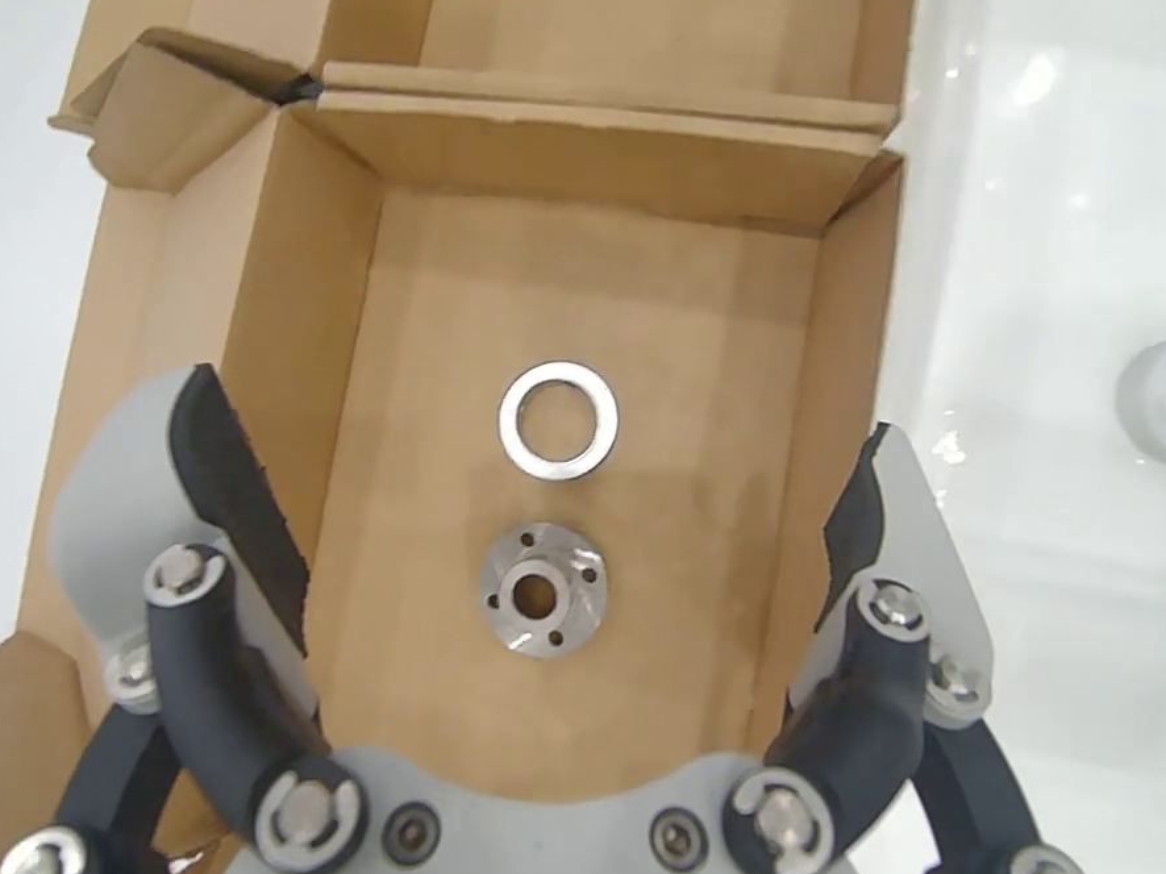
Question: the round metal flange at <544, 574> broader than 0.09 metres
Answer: No.

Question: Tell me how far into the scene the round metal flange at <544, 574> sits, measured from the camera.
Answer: It's 0.252 metres away.

